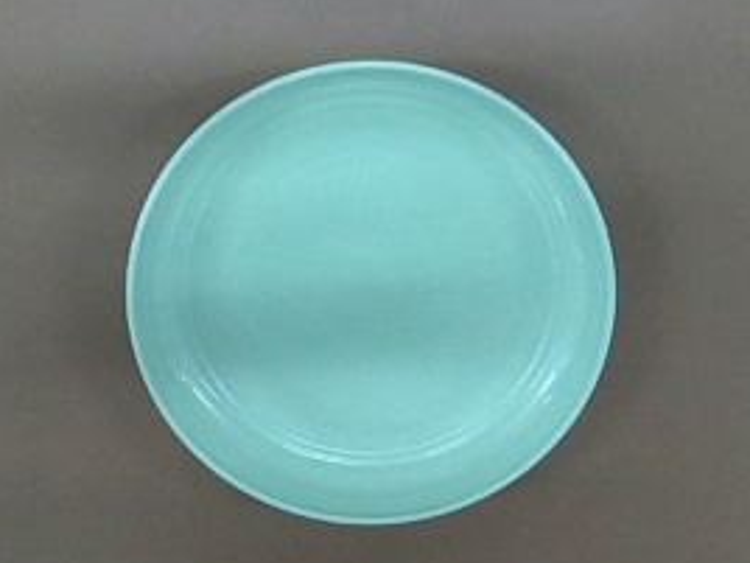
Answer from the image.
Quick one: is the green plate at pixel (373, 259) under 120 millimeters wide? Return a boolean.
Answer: false
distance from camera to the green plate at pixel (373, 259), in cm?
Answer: 46
